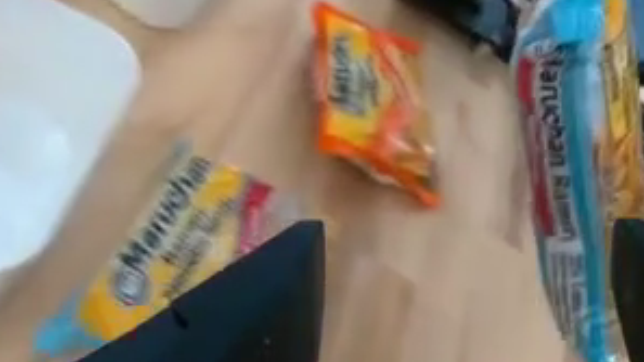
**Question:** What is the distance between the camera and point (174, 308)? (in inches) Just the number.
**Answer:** 3.1

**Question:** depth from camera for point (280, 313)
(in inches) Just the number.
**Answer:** 3.3

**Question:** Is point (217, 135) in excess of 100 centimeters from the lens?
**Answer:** no

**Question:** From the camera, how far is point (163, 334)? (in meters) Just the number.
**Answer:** 0.072

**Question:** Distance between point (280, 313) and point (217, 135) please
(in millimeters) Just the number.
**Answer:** 385

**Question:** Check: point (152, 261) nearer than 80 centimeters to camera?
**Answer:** yes

